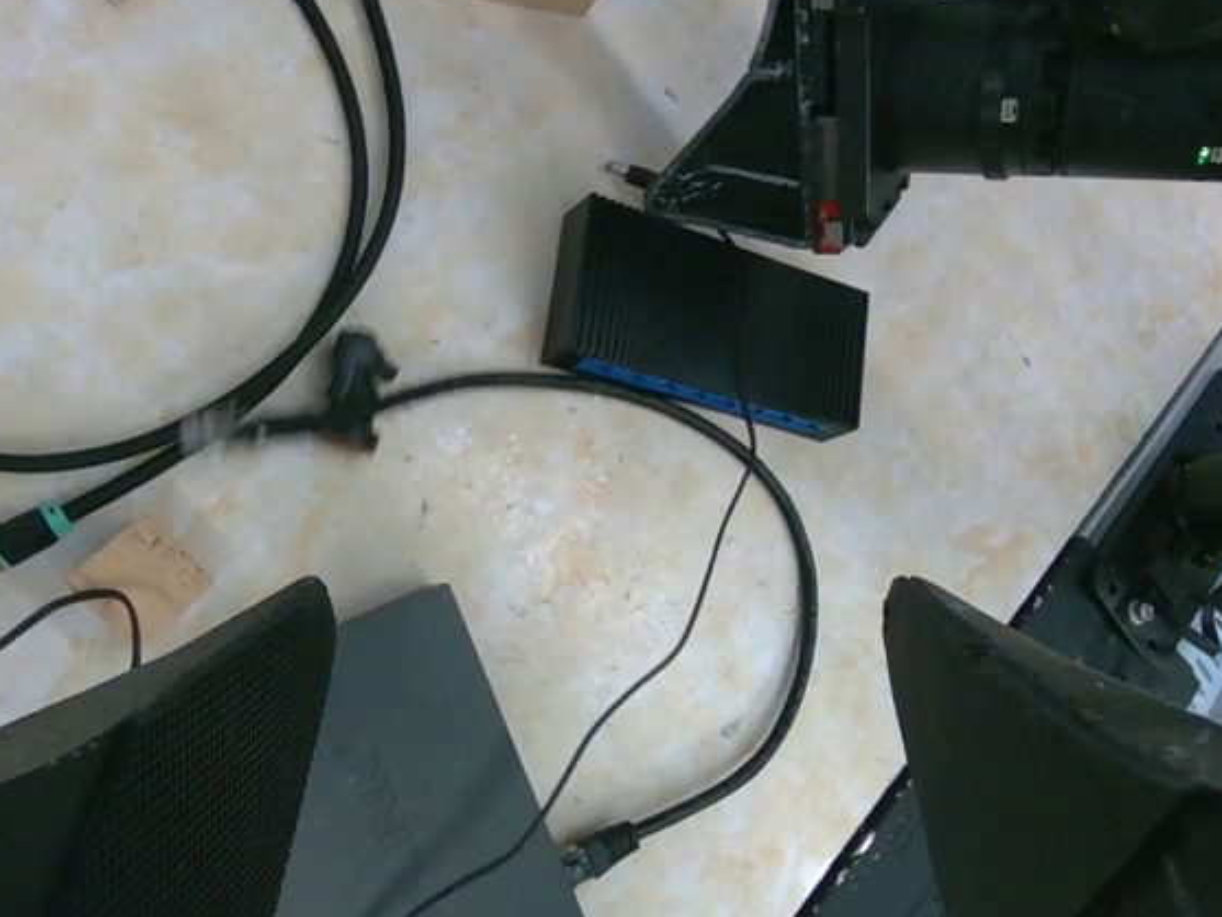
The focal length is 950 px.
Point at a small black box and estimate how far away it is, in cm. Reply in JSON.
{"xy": [654, 284], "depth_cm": 37.8}
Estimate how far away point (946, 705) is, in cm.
12.2
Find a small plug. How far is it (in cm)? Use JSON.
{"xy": [591, 858], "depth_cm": 34.6}
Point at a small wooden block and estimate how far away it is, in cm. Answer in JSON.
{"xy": [139, 567], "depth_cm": 29.7}
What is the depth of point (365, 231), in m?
0.360
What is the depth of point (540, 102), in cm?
40.0
